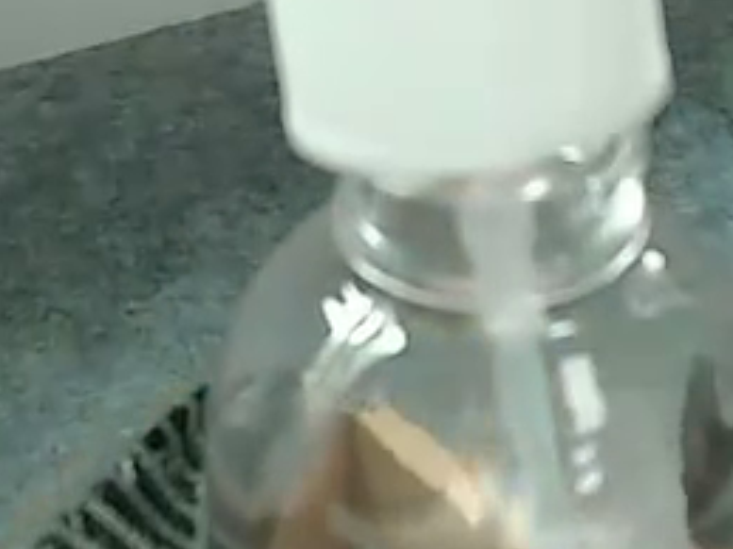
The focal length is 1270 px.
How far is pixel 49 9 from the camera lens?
328 mm

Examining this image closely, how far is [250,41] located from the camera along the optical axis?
0.332 m

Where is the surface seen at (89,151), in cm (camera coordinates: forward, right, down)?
(30.1, -6.4, -2.9)

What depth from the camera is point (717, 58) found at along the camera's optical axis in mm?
311

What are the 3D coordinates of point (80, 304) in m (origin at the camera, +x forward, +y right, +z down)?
(0.265, -0.057, 0.006)

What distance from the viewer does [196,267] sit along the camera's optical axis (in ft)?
0.886

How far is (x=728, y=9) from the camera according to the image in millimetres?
326

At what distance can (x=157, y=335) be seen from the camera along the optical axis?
25.6 centimetres

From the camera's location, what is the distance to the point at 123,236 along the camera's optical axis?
278 millimetres

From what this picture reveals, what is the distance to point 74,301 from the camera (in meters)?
0.265
